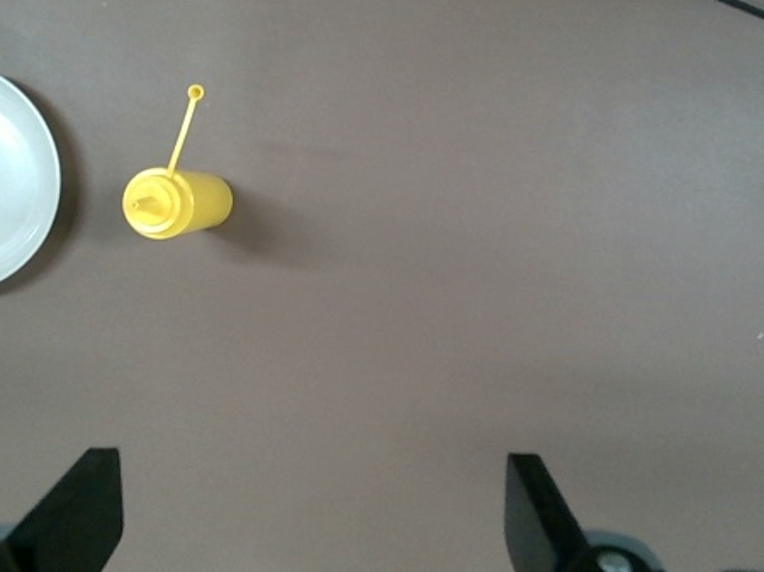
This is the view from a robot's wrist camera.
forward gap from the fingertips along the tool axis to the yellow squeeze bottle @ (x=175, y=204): 11 in.
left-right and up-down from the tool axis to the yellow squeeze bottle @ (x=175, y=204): Left 4 in, up 2 in.
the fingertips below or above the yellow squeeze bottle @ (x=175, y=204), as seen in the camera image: Below.
